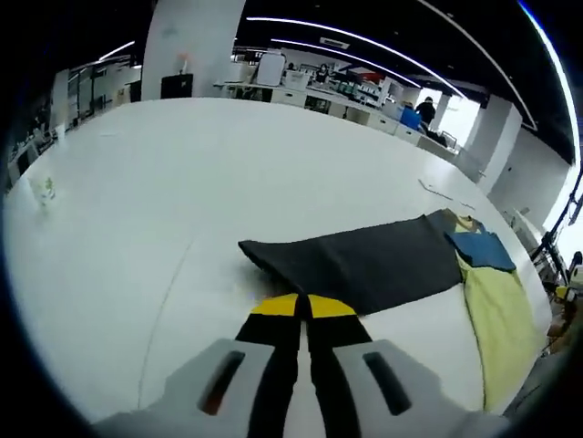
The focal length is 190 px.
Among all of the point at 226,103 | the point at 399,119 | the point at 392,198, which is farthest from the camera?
the point at 399,119

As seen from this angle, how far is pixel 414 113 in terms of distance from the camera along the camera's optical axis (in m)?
2.02

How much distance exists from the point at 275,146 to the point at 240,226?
0.25 metres

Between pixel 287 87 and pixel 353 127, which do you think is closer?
pixel 353 127

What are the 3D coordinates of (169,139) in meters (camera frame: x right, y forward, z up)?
(-0.307, 0.352, 0.175)

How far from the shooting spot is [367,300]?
0.547 ft

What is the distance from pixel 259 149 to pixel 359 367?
1.275 feet

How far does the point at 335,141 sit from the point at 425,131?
8.315ft

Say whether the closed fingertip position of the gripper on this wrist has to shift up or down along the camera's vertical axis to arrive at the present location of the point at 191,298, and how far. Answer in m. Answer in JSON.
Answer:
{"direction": "down", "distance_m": 0.021}

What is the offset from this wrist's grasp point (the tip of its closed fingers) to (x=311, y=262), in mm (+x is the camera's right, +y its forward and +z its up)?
(13, 65, 2)

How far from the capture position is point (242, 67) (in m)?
1.63

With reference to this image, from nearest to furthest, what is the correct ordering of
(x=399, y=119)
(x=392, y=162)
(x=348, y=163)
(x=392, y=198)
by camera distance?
(x=392, y=198) < (x=348, y=163) < (x=392, y=162) < (x=399, y=119)

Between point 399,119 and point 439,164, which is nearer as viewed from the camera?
point 439,164

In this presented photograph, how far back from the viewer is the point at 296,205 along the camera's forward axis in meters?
0.26

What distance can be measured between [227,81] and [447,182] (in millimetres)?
2308

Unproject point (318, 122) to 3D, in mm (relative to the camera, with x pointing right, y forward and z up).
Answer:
(68, 669, 344)

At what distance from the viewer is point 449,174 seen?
2.248 feet

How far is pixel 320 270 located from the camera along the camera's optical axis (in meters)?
0.18

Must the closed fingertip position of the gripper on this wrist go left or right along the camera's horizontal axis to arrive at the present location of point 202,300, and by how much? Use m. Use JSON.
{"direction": "left", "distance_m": 0.079}

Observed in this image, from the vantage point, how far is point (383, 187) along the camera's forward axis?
363 mm

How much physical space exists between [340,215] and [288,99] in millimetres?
2027

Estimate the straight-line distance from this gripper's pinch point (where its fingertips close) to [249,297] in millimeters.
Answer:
52

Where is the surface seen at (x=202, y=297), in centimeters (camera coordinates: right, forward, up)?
(-8.3, 13.7, -7.0)

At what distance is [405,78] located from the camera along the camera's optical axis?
471.3cm

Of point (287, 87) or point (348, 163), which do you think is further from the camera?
point (287, 87)

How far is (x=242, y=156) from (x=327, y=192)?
17.0cm

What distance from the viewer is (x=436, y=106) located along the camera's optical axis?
439.5 centimetres
